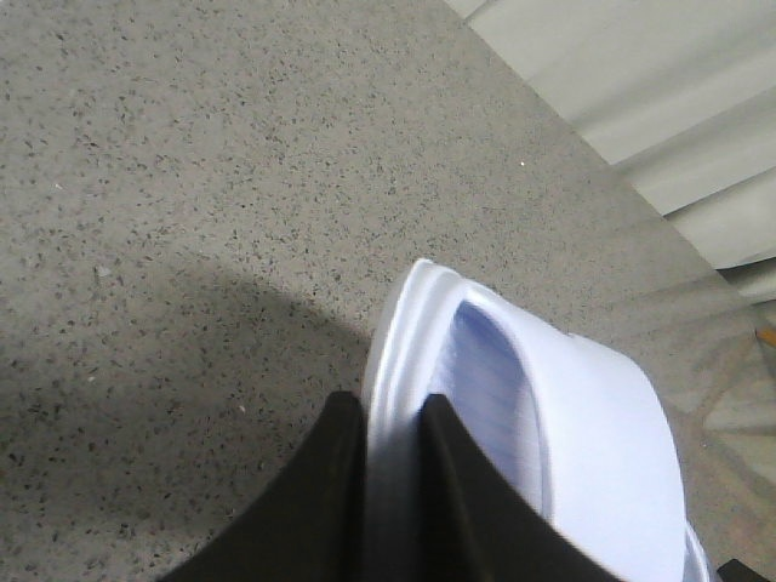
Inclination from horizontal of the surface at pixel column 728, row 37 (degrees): 85
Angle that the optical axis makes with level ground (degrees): 42
